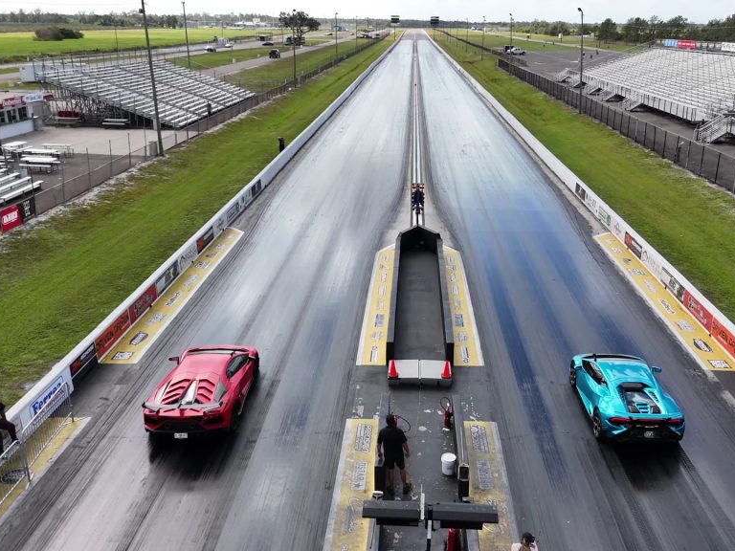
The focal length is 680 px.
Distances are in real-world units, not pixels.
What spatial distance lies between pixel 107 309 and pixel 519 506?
45.2ft

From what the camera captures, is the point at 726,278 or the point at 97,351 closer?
the point at 97,351

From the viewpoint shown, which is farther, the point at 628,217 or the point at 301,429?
the point at 628,217

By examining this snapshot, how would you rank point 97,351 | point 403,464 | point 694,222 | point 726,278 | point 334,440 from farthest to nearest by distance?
point 694,222, point 726,278, point 97,351, point 334,440, point 403,464

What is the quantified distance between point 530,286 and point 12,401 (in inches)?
593

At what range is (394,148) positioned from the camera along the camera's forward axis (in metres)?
45.6

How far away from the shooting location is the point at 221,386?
14.3m

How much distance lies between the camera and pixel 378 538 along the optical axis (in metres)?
10.7

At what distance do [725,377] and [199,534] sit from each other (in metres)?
12.6

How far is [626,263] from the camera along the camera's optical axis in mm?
24069

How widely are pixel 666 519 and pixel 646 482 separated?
1.05 metres

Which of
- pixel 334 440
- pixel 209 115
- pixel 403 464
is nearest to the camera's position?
pixel 403 464

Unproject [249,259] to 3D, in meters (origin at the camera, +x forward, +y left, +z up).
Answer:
(24.92, 4.28, 0.57)

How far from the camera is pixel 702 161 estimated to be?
37.8m

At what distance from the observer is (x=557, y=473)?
1278 centimetres

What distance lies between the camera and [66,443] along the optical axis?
14.1m

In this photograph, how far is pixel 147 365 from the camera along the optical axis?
56.8 ft

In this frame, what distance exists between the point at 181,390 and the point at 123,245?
558 inches

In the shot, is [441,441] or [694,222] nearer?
[441,441]

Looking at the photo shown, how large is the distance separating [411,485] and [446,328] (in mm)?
5927

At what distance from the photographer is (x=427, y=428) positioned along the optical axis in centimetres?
1404

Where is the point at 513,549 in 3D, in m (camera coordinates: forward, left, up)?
(9.52, -2.07, -3.88)

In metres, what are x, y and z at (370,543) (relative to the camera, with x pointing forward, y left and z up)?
(10.51, -0.06, -4.15)
